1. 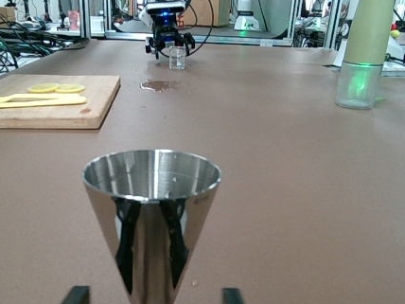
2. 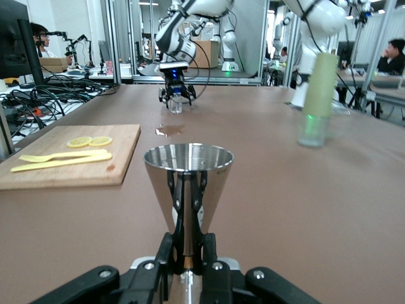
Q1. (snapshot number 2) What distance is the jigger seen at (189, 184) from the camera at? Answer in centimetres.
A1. 10.9 cm.

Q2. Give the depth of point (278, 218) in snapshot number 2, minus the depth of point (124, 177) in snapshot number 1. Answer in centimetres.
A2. 22.6 cm.

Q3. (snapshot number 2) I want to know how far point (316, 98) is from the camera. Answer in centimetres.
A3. 60.6 cm.

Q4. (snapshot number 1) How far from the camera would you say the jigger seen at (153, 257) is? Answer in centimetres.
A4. 11.6 cm.

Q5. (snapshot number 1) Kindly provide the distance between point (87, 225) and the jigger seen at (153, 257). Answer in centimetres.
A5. 19.4 cm.

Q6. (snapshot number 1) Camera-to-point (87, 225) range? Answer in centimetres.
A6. 29.2 cm.

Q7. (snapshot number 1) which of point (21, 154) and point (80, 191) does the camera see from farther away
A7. Point (21, 154).

